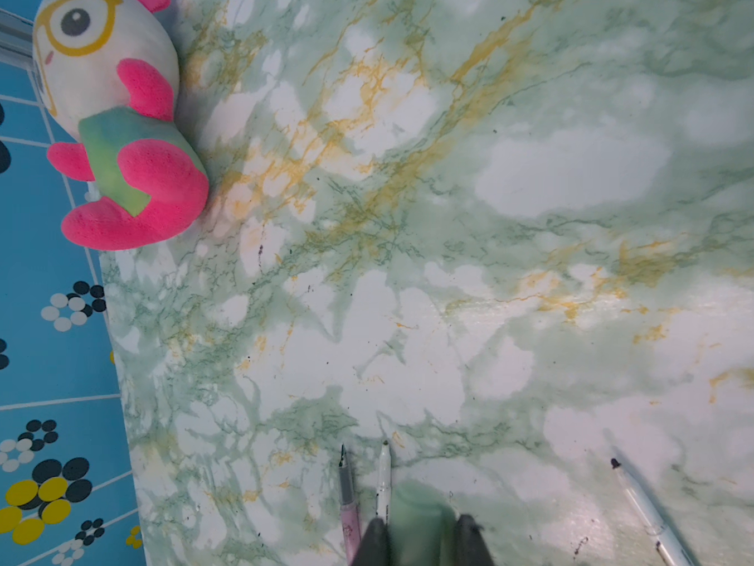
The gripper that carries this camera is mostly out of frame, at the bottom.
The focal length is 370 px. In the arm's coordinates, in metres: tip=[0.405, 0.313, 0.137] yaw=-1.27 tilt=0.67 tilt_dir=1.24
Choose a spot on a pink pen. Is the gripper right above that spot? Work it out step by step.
Pink pen: at (346, 502)
Going straight down, the gripper lands at: (413, 536)
Offset right in the picture: about -0.130 m
Offset up in the picture: about -0.085 m, after correcting for the viewing angle (in raw pixels, the point is above the landing spot)
Picture right, in the arm's axes = (cos(yaw), sin(yaw)) = (cos(-1.27), sin(-1.27)) = (0.296, -0.955)
Picture up, in the arm's axes = (-sin(yaw), cos(yaw)) = (0.955, 0.296)
Move = offset right * picture right + offset up * picture up = -0.130 * (0.296, -0.955) + (-0.085) * (0.955, 0.296) = (-0.120, 0.099) m
New position = tip + move = (0.405, 0.313) + (-0.120, 0.099) = (0.285, 0.412) m
Length of the move = sqrt((-0.120)^2 + 0.099^2) = 0.156 m
Lined up (within 0.02 m)? 0.156 >= 0.02, so no
